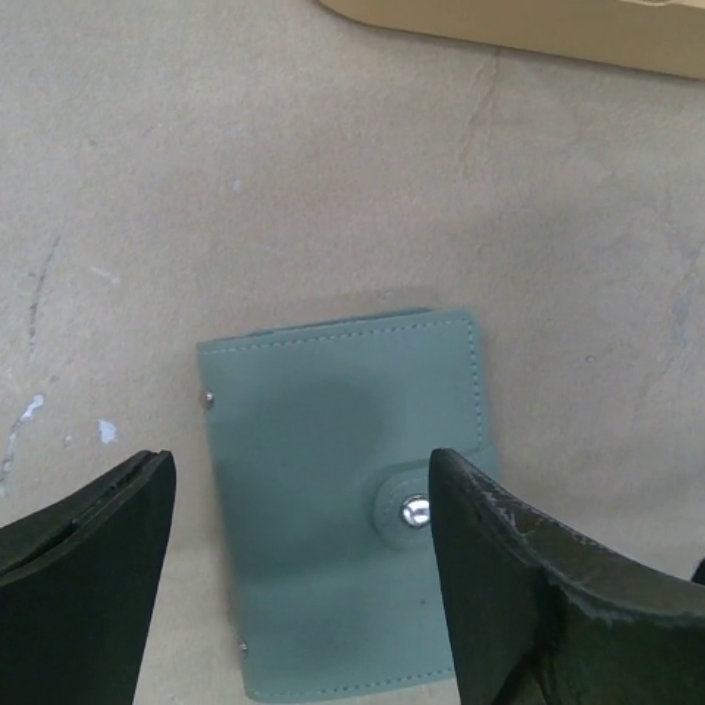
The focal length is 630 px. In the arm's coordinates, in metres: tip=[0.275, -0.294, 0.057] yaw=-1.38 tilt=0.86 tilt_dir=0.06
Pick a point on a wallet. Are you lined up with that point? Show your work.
Wallet: at (342, 397)
Where the gripper would land, going straight down: (289, 451)
Error right in the image ≈ 0.014 m
Error up in the image ≈ 0.015 m
Image right, in the arm's axes = (cos(yaw), sin(yaw)) = (cos(-1.38), sin(-1.38)) = (0.190, -0.982)
Image up, in the arm's axes = (-sin(yaw), cos(yaw)) = (0.982, 0.190)
Move = error right × image right + error up × image up = 0.014 × (0.190, -0.982) + 0.015 × (0.982, 0.190) = (0.017, -0.011) m
New position = tip + move = (0.275, -0.294) + (0.017, -0.011) = (0.292, -0.305) m
Distance to move = √(0.017² + (-0.011)²) = 0.02025 m
Lined up (within 0.02 m)? 0.02025 ≥ 0.02, so no
